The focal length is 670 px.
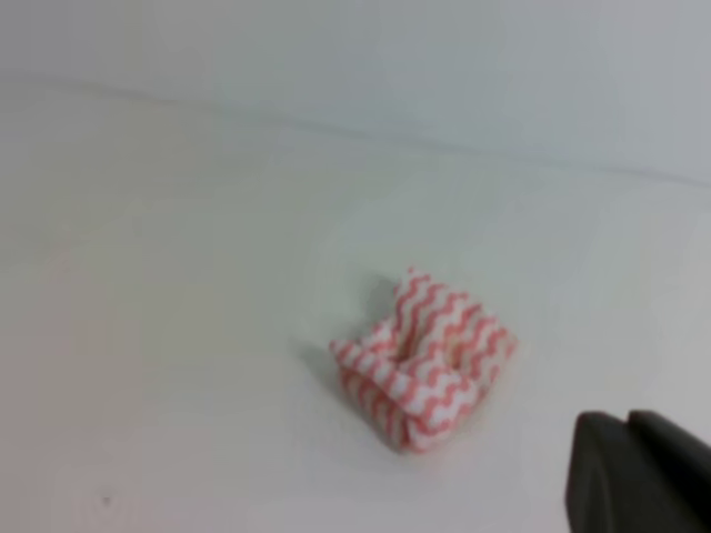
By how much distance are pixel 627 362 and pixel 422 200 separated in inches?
8.96

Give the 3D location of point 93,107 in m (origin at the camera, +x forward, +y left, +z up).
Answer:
(0.727, 0.266, 0.191)

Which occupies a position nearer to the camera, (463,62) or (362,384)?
(362,384)

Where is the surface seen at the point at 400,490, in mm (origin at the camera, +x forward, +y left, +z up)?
(406, -34, -122)

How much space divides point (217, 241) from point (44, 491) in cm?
24.0

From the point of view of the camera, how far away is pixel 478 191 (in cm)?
61.7

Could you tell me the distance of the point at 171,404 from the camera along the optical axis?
1.487 feet

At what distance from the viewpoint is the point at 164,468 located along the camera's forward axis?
1.376ft

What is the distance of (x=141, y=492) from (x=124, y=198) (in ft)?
0.98

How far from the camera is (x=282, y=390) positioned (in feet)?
1.51

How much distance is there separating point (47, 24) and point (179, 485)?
552mm

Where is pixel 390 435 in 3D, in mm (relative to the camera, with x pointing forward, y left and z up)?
(424, -29, -94)

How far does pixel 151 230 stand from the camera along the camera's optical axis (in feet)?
1.91

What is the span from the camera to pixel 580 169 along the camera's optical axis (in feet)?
2.09

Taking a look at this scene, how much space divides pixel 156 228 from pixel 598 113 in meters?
0.40

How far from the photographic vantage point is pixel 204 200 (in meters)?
0.61

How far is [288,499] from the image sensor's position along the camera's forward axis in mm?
404

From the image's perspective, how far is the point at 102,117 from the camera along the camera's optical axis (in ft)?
2.34

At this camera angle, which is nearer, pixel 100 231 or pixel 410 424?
pixel 410 424

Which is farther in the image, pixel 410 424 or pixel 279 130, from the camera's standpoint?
pixel 279 130

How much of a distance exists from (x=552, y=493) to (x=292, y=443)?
16.0 centimetres
